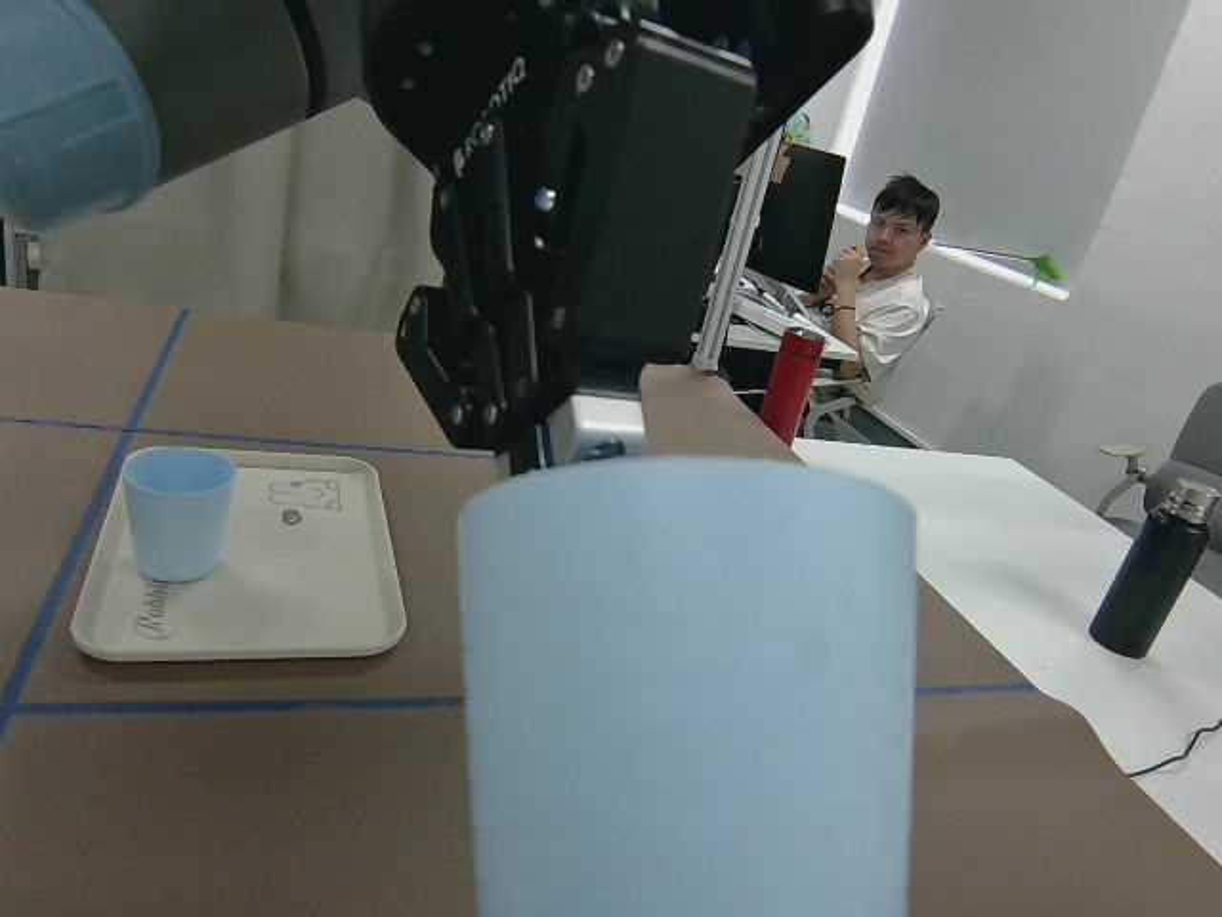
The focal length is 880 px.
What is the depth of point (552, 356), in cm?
18.3
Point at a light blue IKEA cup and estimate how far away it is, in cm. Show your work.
Pixel: (176, 486)
Endpoints: (179, 447), (179, 581)
Apparent span = 581 − 447 = 134 px
True span ≈ 10.5 cm
Depth = focal length × true span ÷ apparent span = 880 × 10.5 ÷ 134 = 69.0 cm
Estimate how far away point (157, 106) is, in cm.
28.0
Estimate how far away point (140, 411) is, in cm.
91.1
